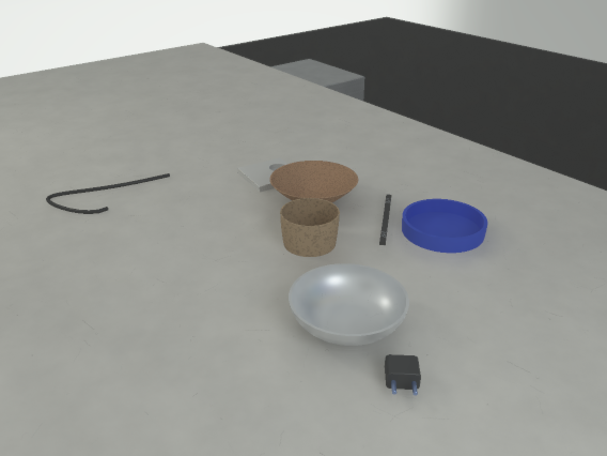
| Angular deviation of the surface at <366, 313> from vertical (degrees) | 89 |
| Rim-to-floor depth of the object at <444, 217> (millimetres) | 19 |
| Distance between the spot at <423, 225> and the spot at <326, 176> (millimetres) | 178 |
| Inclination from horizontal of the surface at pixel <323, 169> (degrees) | 45 |
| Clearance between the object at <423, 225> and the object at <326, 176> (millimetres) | 77 |
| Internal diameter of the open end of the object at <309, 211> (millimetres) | 74 |
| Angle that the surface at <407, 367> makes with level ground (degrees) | 1 |
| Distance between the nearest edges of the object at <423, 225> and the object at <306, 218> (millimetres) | 92 |
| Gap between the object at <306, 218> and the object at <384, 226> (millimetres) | 57 |
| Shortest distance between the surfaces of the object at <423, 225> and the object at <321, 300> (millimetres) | 126 |
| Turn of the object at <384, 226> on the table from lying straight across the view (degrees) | 80 |
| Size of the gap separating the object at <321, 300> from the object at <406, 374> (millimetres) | 19 |
